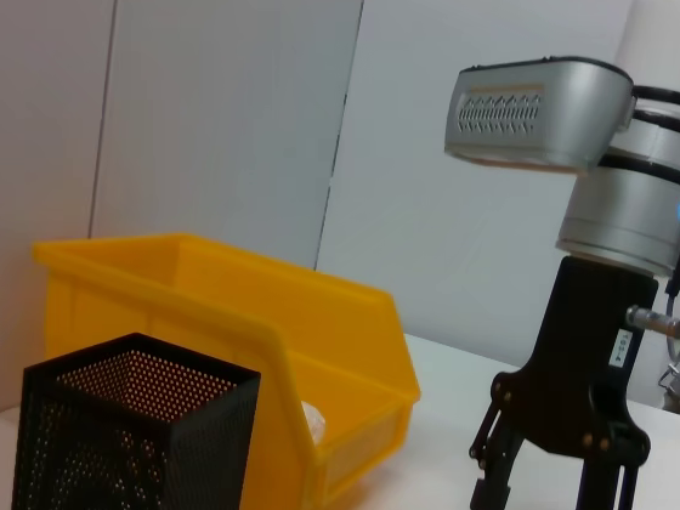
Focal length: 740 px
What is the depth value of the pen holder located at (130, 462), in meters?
0.277

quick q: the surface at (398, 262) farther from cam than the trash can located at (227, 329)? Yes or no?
Yes.

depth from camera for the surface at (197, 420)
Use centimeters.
28.4

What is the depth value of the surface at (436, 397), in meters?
0.660

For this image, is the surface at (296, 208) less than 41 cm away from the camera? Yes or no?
No.

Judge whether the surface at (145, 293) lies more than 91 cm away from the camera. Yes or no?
No.

